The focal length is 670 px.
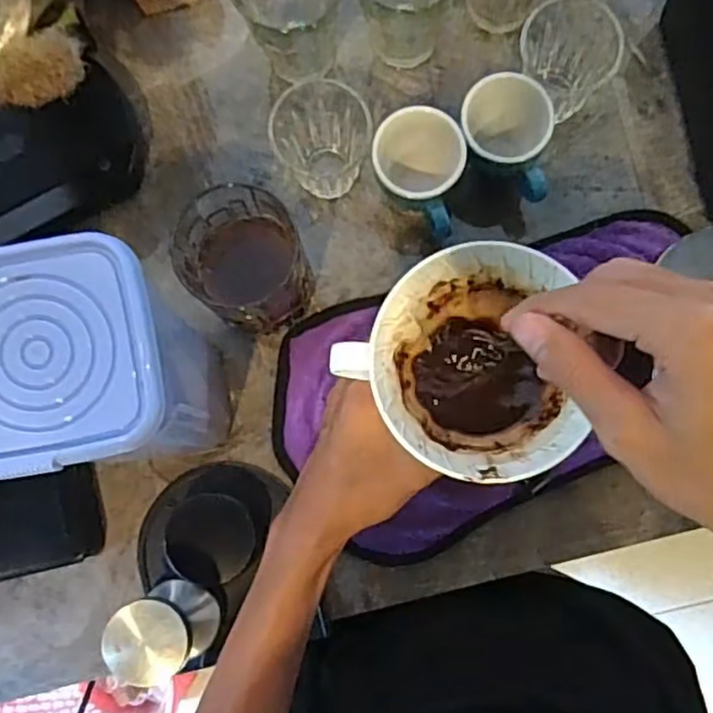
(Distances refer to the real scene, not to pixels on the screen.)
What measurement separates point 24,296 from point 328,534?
19.8 centimetres

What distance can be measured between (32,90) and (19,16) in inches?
1.68

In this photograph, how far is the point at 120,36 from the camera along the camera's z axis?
0.567 m

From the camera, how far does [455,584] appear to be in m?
0.480

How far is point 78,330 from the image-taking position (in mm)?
328

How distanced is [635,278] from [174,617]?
31.8cm

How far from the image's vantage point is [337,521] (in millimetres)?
382

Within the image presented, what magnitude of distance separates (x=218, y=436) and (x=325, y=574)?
0.159m

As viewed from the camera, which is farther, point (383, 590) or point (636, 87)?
point (636, 87)

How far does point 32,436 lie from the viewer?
0.322 metres

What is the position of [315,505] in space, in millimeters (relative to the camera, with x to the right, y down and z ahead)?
(-22, 90, 387)

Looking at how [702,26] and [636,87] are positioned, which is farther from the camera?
[636,87]

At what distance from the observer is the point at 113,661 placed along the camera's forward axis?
402 millimetres

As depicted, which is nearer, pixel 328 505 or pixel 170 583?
pixel 328 505

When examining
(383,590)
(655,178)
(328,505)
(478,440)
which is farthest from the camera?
(655,178)

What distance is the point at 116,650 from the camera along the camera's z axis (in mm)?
399

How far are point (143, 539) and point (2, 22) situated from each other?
32.7 cm

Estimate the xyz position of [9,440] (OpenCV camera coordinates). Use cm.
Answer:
(-16.1, 4.2, 32.2)

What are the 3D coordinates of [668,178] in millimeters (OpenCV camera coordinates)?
(241, -132, 525)

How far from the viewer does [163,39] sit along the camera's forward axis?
22.38 inches

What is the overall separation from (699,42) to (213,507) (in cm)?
47.0

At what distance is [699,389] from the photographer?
0.217m

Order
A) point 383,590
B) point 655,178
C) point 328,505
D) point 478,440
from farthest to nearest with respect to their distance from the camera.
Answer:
point 655,178, point 383,590, point 328,505, point 478,440
